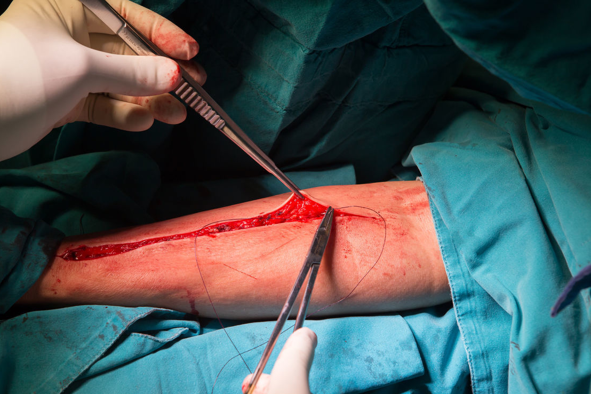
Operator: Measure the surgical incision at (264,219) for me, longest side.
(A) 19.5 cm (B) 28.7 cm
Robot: A
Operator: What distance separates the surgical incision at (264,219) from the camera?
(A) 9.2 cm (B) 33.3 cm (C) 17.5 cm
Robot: B
